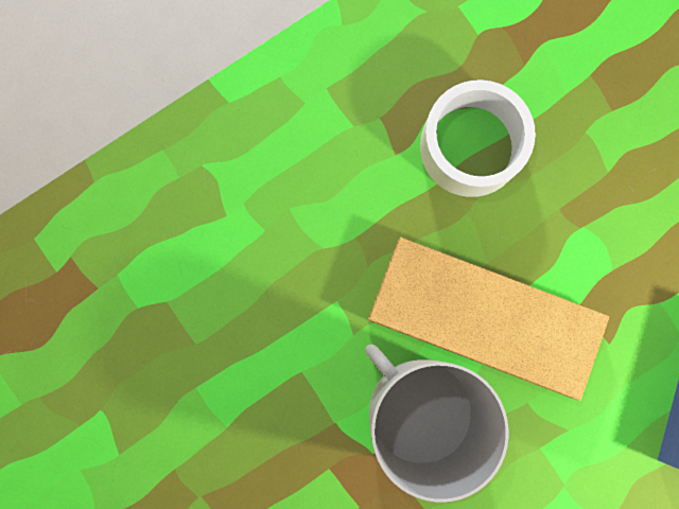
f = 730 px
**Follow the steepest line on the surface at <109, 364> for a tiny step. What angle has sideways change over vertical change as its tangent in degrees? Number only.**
90

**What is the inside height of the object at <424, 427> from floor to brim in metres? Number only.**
0.123

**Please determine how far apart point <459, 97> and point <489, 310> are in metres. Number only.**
0.187

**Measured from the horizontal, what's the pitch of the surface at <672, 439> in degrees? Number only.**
90

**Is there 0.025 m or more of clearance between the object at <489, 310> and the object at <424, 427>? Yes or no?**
no

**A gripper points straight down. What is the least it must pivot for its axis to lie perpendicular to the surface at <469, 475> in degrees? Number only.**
89

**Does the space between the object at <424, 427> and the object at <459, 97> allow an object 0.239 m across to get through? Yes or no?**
no

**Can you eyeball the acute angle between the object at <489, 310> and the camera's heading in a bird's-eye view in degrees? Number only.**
68

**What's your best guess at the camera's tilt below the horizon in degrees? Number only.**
84

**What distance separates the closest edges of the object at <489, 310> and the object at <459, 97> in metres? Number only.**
0.059

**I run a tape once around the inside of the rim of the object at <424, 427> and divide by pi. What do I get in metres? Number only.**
0.094

